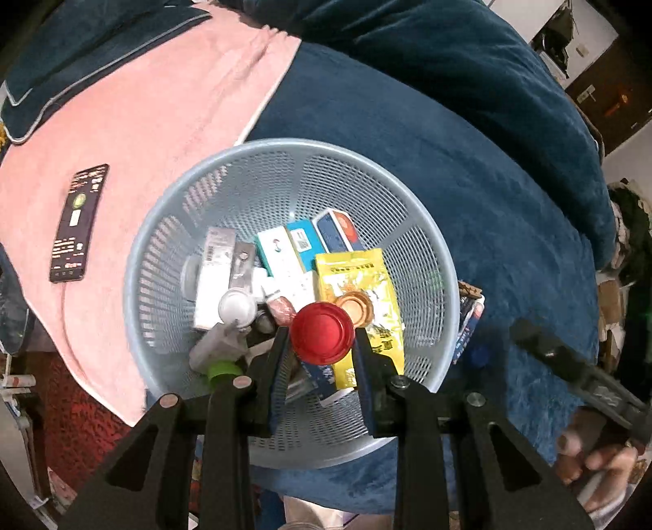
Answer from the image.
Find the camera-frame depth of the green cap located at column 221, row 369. approx. 6.5 inches
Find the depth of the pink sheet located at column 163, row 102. approx. 10.5 inches
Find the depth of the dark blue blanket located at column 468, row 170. approx. 15.0 inches
